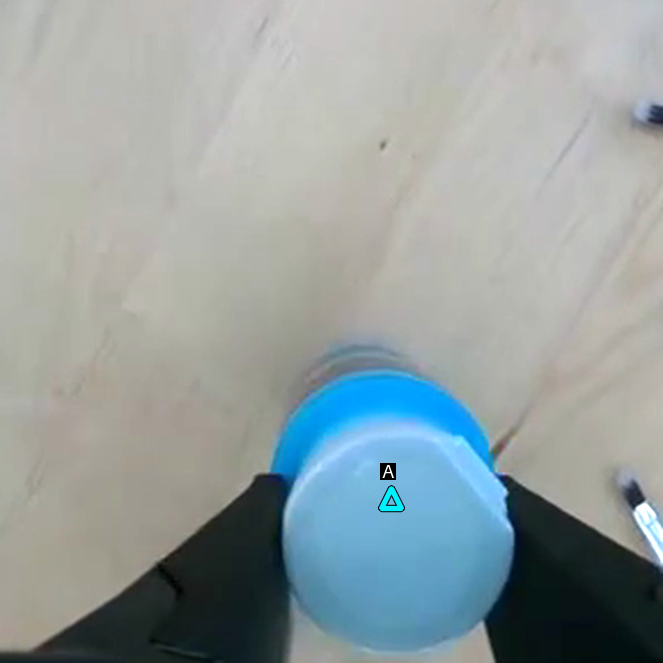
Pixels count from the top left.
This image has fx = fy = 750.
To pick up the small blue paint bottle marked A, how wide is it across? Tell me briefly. Roughly 0.027 metres.
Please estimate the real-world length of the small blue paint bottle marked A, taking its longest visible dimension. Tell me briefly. Looks like 0.039 metres.
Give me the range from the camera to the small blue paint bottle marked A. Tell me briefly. Close to 0.087 metres.
